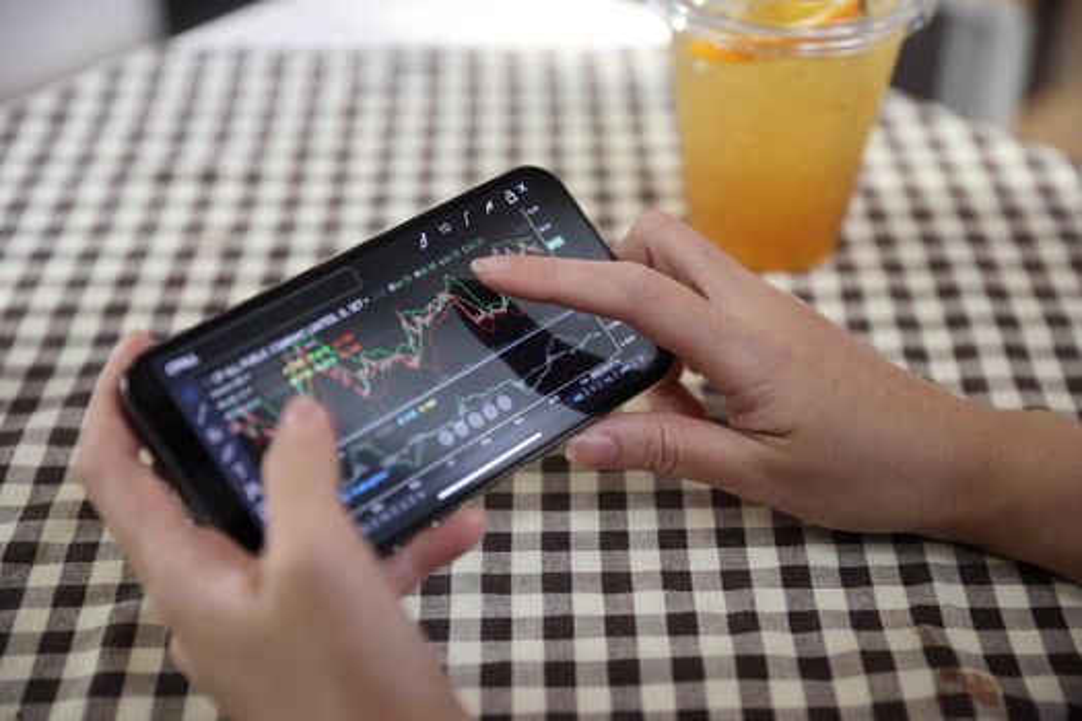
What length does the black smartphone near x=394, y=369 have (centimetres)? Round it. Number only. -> 14
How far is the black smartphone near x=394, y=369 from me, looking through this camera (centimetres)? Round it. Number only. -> 45
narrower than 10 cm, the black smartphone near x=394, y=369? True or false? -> True
